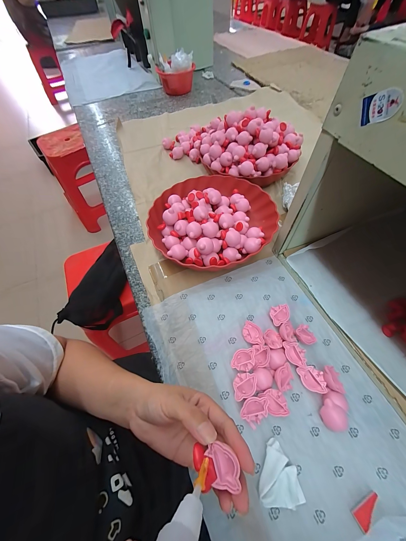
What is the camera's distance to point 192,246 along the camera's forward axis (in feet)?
1.245

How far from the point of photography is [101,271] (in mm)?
626

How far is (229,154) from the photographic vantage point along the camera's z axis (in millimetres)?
460

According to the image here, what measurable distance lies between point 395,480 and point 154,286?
0.383m

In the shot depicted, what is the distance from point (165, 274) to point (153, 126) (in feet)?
2.218

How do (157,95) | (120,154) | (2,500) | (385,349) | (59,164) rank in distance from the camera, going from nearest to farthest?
(2,500), (385,349), (120,154), (157,95), (59,164)

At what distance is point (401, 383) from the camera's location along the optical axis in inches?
10.17

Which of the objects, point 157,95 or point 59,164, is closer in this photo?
point 157,95

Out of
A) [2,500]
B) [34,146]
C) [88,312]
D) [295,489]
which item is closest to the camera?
[2,500]

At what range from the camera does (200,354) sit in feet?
0.978

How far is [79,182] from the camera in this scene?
164.3cm

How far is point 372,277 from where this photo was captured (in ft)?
1.101

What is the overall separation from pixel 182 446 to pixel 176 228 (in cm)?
30.9

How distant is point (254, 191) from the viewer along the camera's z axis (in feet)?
1.446

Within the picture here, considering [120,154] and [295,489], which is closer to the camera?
[295,489]

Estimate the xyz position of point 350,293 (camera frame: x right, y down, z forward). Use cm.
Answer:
(23.4, 3.7, 32.6)

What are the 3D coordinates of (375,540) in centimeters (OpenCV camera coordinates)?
(15.6, 24.5, 18.6)

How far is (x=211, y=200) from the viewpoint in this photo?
0.421 meters

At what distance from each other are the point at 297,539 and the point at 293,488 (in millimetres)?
38

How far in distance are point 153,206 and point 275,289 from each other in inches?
11.21

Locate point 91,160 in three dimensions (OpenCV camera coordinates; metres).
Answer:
(-0.329, -0.325, 0.605)

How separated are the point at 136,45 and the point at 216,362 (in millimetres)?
1398

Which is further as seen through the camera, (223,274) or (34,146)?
(34,146)
